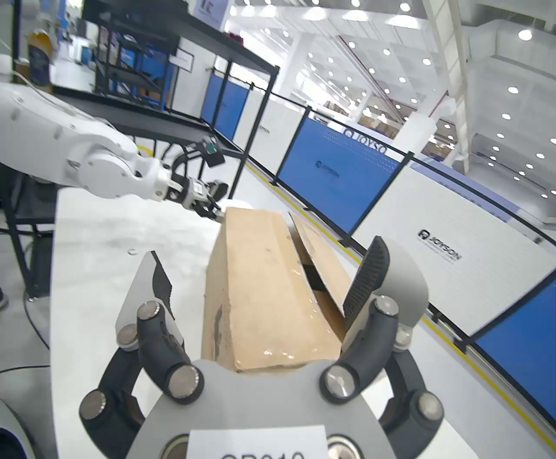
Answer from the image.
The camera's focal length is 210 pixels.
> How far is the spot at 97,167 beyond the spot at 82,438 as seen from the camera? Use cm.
8.6 centimeters.
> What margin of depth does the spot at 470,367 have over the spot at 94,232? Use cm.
120.8 centimeters.
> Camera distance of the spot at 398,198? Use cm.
210.7 centimeters.
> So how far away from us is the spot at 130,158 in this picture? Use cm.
34.8 centimeters.
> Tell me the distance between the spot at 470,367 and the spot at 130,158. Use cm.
268.3 centimeters.
